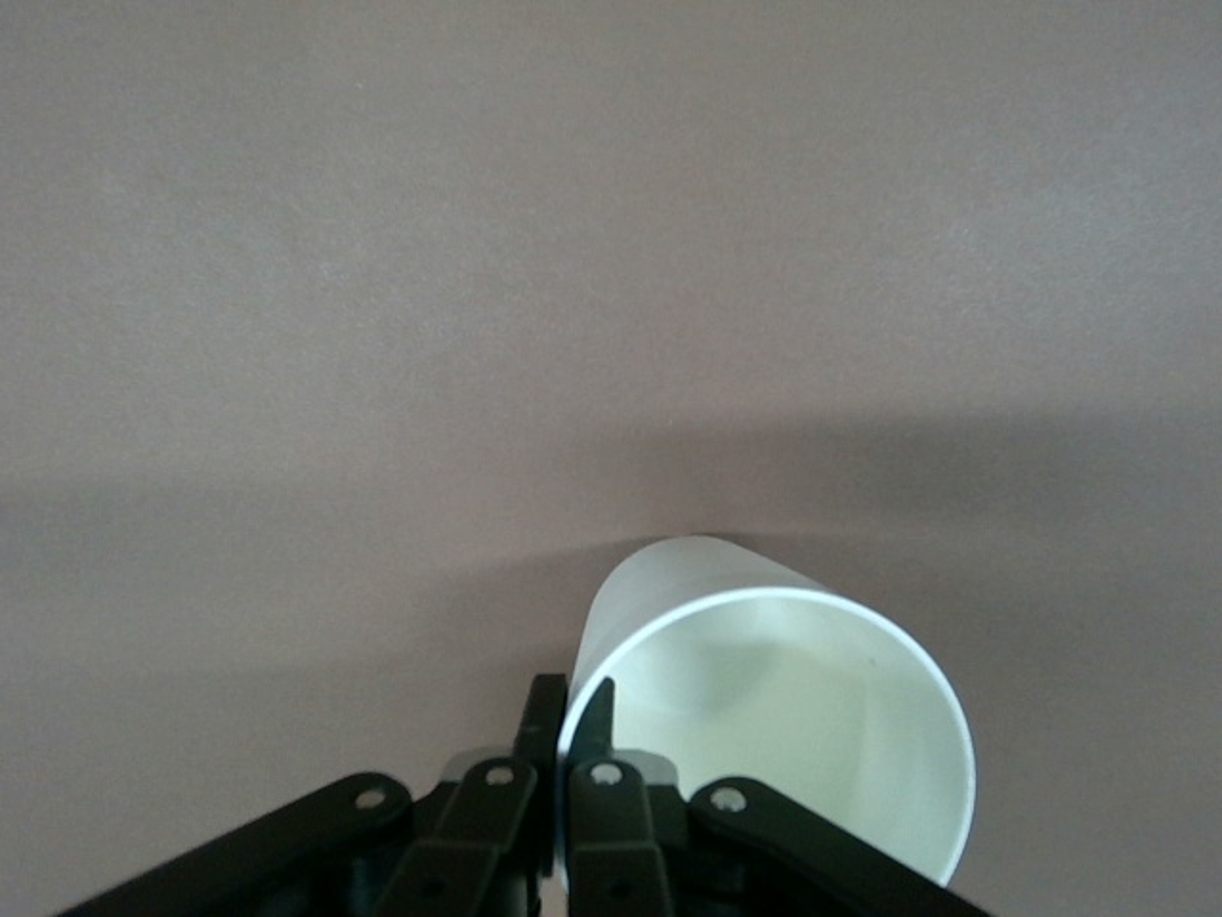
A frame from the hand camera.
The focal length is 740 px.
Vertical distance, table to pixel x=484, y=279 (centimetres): 0.0
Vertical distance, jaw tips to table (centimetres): 5.3
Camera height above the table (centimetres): 20.9
